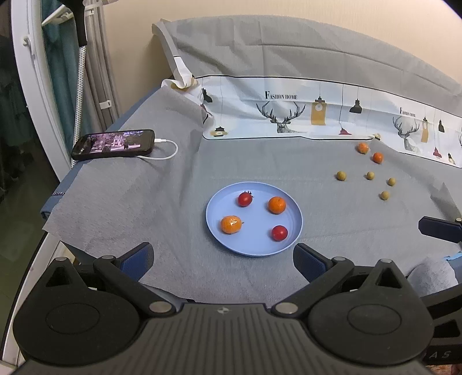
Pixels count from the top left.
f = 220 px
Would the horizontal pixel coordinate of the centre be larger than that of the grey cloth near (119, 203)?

yes

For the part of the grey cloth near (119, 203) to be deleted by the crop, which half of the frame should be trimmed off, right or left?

left

